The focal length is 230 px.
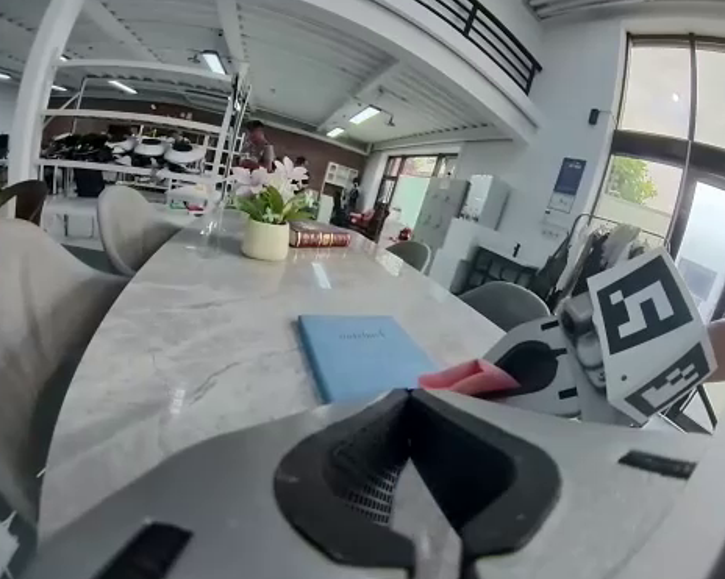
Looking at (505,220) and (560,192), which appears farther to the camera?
(505,220)

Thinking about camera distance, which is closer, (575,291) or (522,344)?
(522,344)

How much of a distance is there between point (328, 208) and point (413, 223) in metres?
2.343

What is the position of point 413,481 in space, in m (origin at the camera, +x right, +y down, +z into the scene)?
(0.034, 0.153, 0.156)

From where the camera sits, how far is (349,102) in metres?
3.612

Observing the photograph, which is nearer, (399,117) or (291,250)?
(291,250)

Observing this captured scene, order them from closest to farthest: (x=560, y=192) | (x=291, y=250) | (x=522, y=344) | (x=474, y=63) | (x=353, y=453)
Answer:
(x=353, y=453), (x=522, y=344), (x=291, y=250), (x=474, y=63), (x=560, y=192)

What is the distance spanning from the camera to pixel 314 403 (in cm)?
21.3

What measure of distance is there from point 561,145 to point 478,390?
3.541 meters

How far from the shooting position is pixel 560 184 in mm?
2089

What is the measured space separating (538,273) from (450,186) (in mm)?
1851

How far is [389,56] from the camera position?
7.000 ft

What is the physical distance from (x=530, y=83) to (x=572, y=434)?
445.8 cm

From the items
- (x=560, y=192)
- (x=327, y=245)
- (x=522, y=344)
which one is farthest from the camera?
(x=560, y=192)

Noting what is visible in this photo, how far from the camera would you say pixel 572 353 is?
0.131 metres

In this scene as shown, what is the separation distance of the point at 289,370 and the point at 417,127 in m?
5.163

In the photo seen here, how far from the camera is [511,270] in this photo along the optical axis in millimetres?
2591

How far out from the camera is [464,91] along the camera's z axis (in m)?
1.934

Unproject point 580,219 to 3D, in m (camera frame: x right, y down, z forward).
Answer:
(2.434, -0.783, 1.911)

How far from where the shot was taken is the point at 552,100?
1.999 metres

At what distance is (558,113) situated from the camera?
1962 millimetres

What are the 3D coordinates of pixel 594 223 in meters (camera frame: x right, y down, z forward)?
(2.611, -0.731, 1.847)

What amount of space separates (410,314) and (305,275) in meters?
0.226
